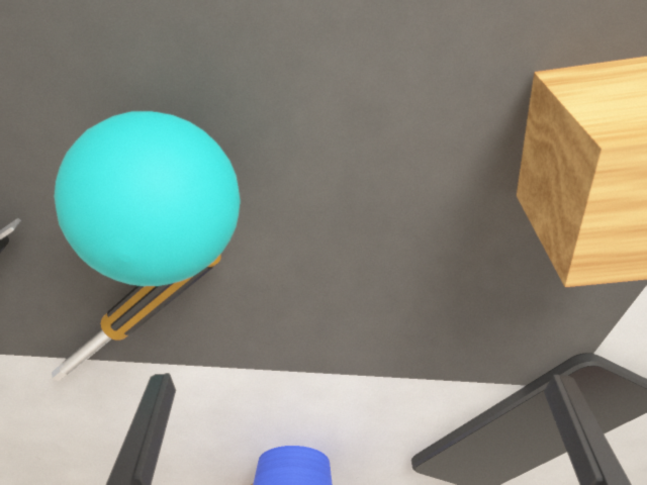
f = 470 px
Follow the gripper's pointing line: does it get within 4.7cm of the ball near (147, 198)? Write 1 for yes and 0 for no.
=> 0
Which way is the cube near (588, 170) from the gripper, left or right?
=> Right.
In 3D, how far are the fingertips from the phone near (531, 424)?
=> 21.3cm.
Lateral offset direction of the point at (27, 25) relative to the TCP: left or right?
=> Left.
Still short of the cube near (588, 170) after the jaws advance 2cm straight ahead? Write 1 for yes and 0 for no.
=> 1
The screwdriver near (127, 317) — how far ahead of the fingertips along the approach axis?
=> 6.6cm.
